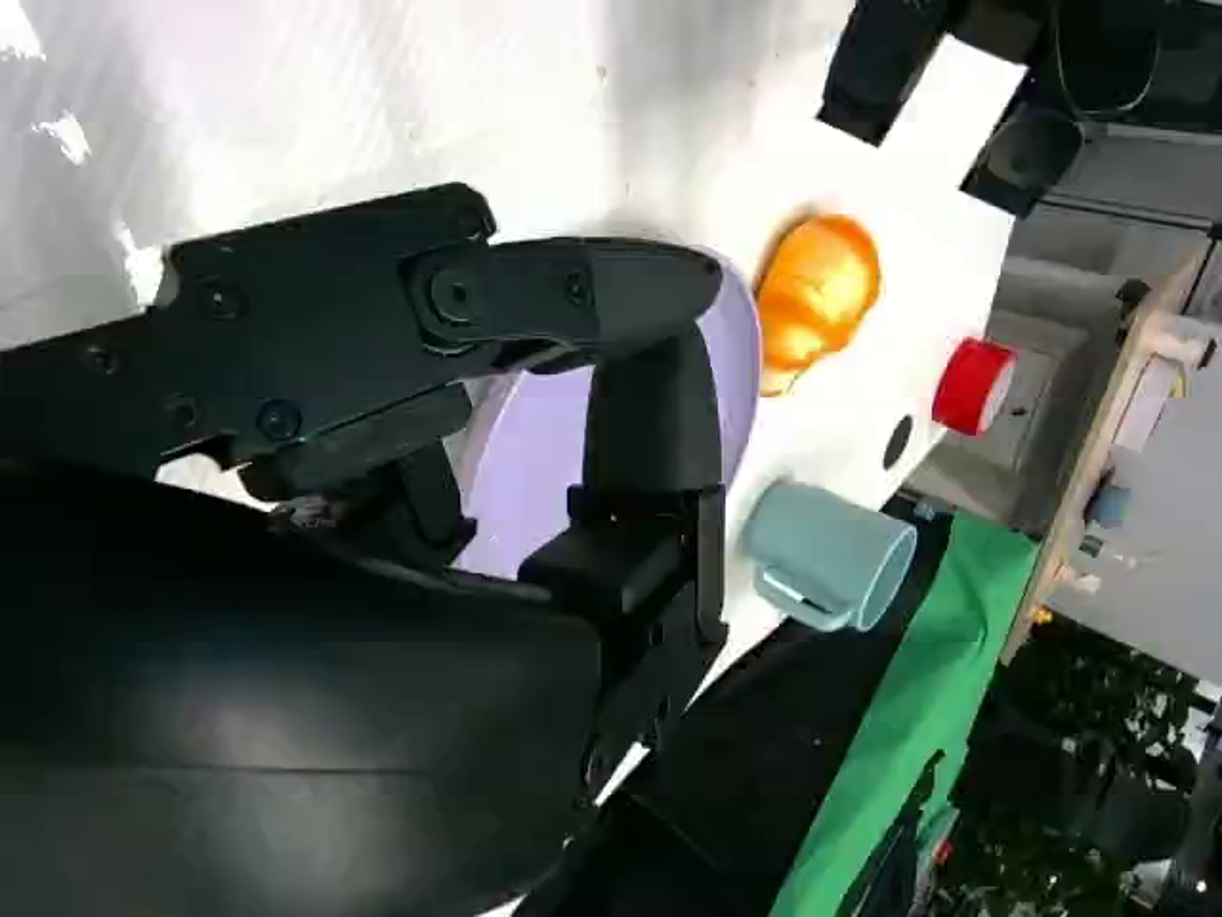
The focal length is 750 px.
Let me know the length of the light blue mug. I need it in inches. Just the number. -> 4.7
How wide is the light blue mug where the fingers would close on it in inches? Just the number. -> 3.4
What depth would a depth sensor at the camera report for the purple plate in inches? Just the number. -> 12.1
